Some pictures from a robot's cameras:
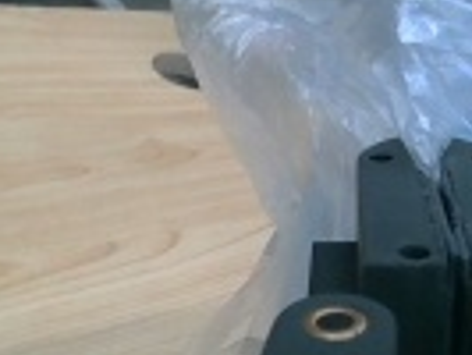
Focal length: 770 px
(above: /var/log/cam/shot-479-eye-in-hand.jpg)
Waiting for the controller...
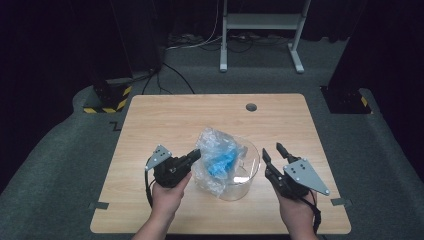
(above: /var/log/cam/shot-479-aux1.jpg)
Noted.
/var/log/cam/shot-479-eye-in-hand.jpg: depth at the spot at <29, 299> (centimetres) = 32.8
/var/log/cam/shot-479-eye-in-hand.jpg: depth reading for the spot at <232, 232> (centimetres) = 39.9
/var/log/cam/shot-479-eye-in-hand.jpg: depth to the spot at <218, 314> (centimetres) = 34.5
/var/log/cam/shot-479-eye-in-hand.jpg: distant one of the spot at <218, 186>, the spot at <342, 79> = spot at <218, 186>
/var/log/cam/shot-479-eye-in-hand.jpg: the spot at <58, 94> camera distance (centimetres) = 45.8
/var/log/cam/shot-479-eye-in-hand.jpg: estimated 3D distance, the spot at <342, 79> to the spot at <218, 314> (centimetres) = 21.3
